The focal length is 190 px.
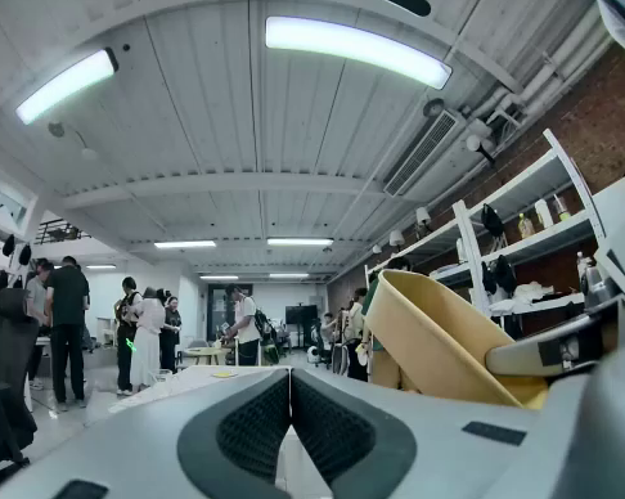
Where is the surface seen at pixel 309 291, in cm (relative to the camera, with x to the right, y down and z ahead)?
(-9.2, 132.4, 607.8)

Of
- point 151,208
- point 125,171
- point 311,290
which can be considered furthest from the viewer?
point 311,290

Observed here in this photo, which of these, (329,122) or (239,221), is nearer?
(329,122)

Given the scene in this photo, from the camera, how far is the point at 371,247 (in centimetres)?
488.4

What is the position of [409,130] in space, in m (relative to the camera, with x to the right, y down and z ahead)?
(1.101, -1.351, 1.982)

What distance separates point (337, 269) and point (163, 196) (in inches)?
190.05

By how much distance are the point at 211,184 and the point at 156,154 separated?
2.595ft

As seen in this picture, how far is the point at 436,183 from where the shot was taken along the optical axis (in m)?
2.431

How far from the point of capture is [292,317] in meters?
5.666

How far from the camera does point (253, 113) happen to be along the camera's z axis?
1.695m

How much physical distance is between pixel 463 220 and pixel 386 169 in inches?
51.87

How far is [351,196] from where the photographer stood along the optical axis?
3177 mm

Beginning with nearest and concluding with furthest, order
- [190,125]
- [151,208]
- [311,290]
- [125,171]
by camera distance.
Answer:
[190,125], [125,171], [151,208], [311,290]

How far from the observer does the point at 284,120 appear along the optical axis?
1.826 meters

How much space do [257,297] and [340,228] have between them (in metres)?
3.273

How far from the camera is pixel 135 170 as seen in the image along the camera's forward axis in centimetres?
194.2

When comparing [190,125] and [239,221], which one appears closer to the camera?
[190,125]

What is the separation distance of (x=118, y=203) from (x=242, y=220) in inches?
90.19

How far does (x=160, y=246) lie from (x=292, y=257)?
3.375 m

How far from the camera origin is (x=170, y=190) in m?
2.207

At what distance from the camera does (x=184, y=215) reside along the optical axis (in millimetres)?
3155

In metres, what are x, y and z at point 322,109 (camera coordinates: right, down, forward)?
(0.119, -1.376, 1.755)

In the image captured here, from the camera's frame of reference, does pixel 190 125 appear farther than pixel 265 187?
No
